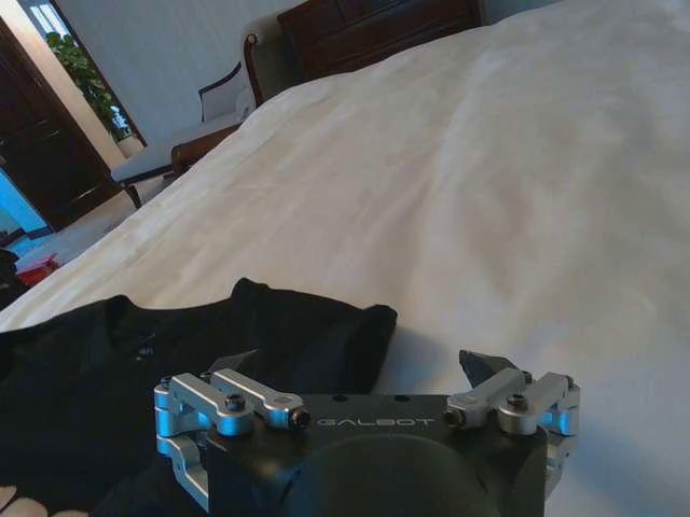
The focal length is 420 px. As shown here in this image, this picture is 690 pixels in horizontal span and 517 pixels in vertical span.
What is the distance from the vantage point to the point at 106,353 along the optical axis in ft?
1.215

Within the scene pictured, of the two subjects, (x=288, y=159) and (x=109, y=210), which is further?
(x=109, y=210)

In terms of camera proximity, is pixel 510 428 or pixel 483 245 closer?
pixel 510 428

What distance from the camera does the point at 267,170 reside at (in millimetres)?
665

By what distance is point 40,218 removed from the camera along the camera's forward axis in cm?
405.1

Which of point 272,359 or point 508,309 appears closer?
point 508,309

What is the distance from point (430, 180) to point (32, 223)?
4.845 meters

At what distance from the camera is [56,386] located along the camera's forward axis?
1.177ft

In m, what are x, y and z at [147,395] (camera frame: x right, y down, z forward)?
(-0.143, 0.099, 0.312)

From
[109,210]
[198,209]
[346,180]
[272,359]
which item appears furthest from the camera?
[109,210]

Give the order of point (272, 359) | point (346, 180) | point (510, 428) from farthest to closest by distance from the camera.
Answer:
1. point (346, 180)
2. point (272, 359)
3. point (510, 428)

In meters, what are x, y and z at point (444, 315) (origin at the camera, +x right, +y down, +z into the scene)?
(0.067, 0.034, 0.272)

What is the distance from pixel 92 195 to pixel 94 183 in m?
0.139

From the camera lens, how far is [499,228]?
31.3cm

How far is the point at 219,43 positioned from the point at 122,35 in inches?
36.09

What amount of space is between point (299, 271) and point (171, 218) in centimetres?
36.2

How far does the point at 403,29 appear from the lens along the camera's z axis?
243.4cm

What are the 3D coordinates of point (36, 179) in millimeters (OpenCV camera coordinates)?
(-2912, -798, 4004)

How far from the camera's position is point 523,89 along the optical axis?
0.503 meters

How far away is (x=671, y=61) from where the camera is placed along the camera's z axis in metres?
0.416

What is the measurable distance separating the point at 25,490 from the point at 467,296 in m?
0.318

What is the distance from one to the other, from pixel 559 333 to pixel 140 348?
0.320 metres

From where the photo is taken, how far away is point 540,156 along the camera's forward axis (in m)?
0.367
